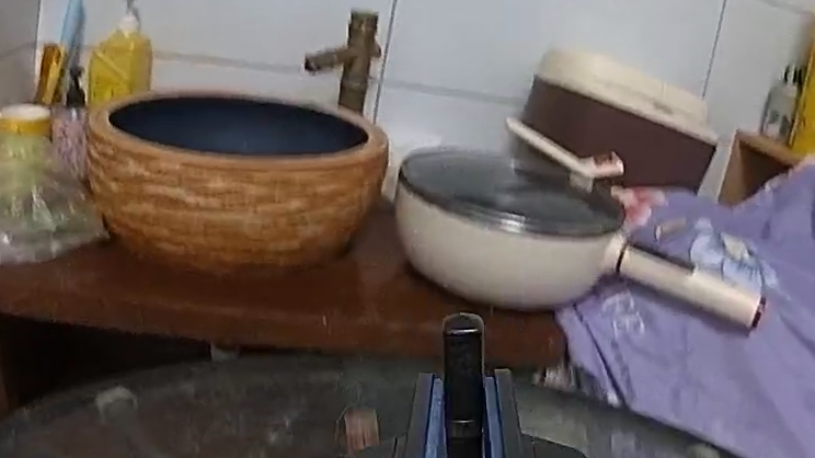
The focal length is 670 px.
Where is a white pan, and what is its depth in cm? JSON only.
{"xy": [496, 229], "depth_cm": 71.7}
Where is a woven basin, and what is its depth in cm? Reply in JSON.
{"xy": [197, 180], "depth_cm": 63.9}
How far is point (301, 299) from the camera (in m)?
0.710
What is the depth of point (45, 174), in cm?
69.2
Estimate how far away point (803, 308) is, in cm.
74.8
